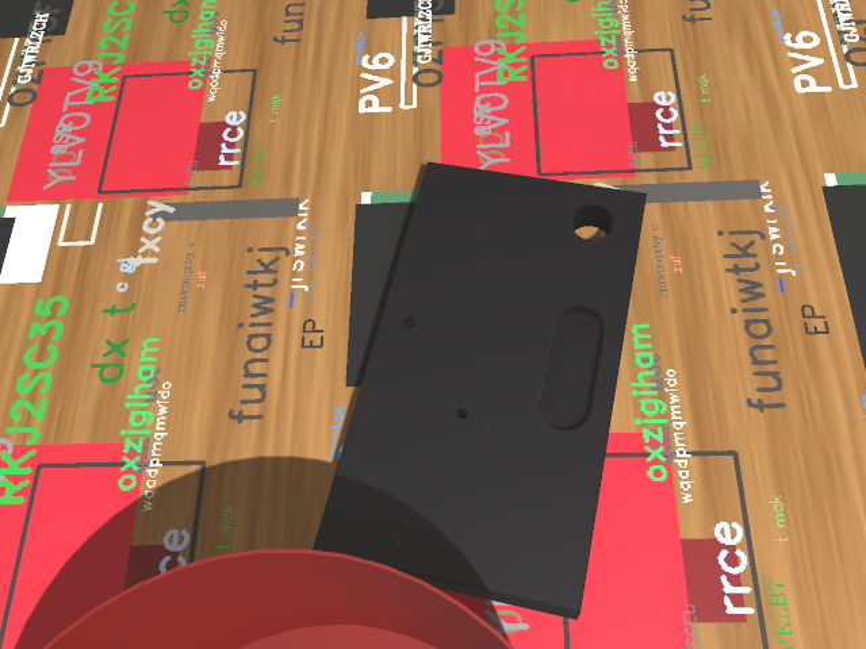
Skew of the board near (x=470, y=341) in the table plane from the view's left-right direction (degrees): 77 deg
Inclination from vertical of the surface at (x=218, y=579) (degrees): 1 deg
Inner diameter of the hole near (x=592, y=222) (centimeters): 2 centimeters
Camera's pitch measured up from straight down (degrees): 28 deg
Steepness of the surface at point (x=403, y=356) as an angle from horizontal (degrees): 0 deg
